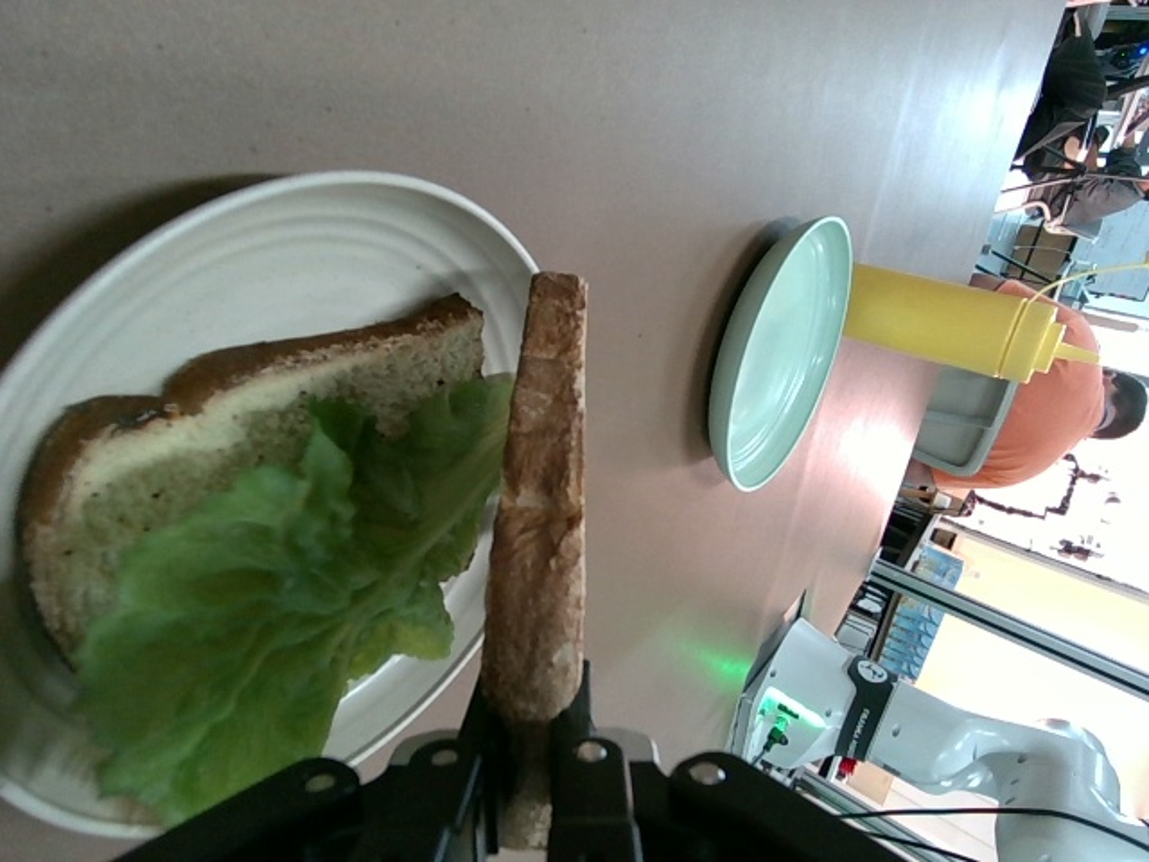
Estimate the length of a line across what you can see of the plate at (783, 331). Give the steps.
True size ≈ 18.5 cm
Edges: (731, 480), (824, 218)
Size in pixels = √((824 - 731)² + (480 - 218)²) = 278 px
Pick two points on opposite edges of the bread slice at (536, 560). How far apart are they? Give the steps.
True size ≈ 1.8 cm
Edges: (491, 557), (584, 564)
Size in pixels = √((584 - 491)² + (564 - 557)²) = 93 px
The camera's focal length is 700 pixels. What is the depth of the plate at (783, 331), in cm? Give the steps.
Distance = focal length · true size / size in pixels = 700 · 18.5 / 278 = 46.6 cm
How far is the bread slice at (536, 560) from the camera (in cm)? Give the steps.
Distance = focal length · true size / size in pixels = 700 · 1.8 / 93 = 13.5 cm
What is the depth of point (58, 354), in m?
0.141
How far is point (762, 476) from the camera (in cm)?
53.1
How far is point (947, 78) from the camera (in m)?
0.679
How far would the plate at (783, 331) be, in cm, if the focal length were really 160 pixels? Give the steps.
Distance = focal length · true size / size in pixels = 160 · 18.5 / 278 = 10.6 cm
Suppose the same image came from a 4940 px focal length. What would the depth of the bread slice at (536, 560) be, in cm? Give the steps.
Distance = focal length · true size / size in pixels = 4940 · 1.8 / 93 = 95.6 cm
